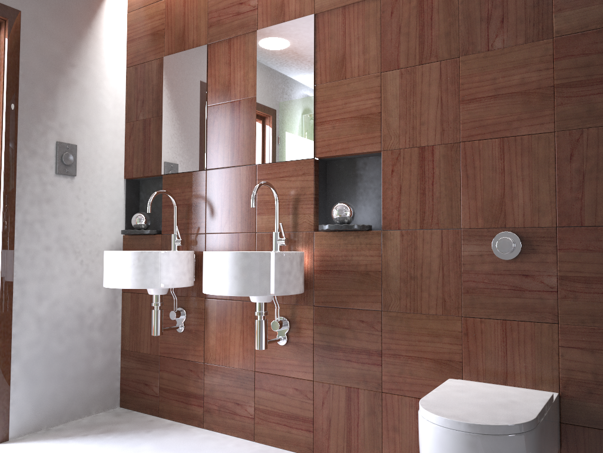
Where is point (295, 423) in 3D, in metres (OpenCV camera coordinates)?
(-0.03, 0.85, 2.26)

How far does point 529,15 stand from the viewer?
5.91ft

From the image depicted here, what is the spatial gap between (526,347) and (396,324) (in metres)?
0.47

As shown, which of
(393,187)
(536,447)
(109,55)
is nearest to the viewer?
(536,447)

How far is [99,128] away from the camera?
2.82 meters

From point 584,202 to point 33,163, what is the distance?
2.36 meters

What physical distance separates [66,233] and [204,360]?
95cm

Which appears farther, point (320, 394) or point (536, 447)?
point (320, 394)

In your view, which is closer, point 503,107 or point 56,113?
point 503,107

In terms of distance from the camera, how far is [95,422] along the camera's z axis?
2.64m

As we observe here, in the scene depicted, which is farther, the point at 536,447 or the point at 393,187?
the point at 393,187

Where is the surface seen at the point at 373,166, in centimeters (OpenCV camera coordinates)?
(31, -26, 224)

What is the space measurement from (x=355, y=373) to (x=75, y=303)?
1.51 meters

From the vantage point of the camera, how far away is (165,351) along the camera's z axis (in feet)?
8.90

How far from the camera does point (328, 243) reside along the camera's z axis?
2.21 metres

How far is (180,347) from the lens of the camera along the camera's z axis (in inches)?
105

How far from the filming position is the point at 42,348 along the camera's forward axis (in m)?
2.53

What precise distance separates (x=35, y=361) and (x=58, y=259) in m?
0.50

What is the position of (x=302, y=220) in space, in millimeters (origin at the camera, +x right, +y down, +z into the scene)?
(6, -24, 2283)

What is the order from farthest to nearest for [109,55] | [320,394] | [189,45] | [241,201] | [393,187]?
[109,55]
[189,45]
[241,201]
[320,394]
[393,187]

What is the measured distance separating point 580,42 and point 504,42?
244 millimetres

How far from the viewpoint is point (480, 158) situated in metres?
1.87

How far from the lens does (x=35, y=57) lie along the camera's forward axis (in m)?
2.53
